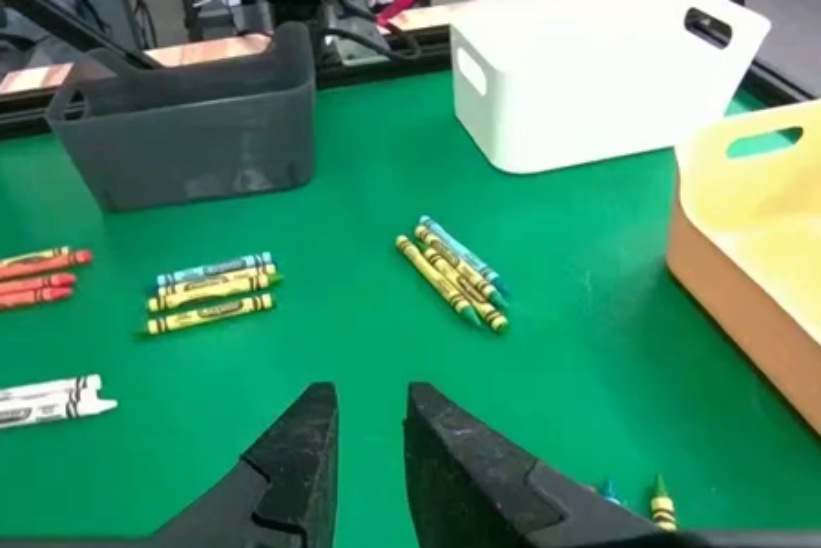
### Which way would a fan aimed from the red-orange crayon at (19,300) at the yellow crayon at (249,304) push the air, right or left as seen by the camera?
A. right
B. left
A.

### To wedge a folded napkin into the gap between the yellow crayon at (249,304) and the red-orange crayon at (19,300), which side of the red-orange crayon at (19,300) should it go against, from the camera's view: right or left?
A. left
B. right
B.

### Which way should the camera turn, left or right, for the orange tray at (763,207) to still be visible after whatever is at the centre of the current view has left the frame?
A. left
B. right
B.

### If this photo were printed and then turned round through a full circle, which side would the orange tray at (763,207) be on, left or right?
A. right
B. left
A.

